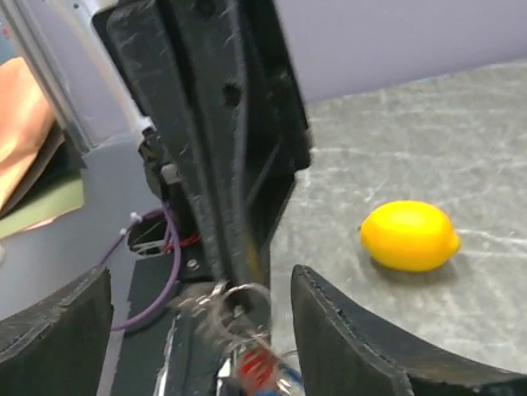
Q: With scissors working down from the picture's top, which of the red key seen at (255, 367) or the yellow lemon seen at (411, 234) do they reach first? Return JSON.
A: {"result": "the yellow lemon"}
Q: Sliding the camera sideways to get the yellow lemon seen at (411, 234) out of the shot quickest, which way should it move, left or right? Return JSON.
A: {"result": "left"}
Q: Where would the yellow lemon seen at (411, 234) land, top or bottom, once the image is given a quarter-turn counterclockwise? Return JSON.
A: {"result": "top"}
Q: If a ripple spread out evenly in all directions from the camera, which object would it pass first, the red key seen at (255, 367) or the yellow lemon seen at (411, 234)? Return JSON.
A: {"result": "the red key"}
